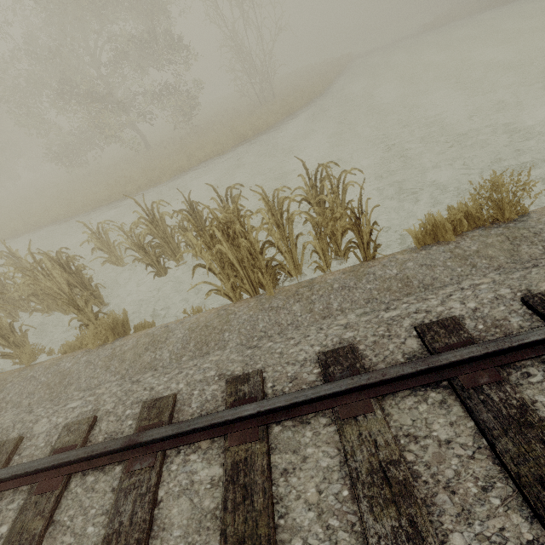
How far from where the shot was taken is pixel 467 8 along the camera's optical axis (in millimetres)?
30094

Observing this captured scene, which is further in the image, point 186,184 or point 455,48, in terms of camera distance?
point 455,48

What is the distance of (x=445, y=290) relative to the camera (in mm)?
3021

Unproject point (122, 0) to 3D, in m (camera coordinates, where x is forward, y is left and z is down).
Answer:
(17.23, 9.51, -17.21)

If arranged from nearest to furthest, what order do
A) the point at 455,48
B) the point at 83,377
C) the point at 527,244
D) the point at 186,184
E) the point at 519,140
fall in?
the point at 527,244, the point at 83,377, the point at 519,140, the point at 186,184, the point at 455,48

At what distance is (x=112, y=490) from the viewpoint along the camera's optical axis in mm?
2432

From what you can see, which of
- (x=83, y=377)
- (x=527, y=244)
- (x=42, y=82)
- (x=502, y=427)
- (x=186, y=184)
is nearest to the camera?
(x=502, y=427)

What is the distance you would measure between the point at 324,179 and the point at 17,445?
19.6ft

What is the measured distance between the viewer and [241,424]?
244 cm

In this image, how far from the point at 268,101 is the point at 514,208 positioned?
77.8ft

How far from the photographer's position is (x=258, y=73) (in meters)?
22.9

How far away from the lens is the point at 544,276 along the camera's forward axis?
271 cm

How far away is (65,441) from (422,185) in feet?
25.7

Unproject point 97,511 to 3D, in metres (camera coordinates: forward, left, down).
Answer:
(2.34, 1.50, 2.05)

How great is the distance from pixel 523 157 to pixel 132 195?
15.3 m

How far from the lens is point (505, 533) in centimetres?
156

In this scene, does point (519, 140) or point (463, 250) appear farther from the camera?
point (519, 140)

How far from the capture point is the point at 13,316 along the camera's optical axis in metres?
7.31

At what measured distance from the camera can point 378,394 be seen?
7.46ft

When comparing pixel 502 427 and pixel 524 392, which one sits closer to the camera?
pixel 502 427

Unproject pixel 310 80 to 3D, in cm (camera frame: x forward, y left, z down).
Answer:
(2441, -339, -1720)
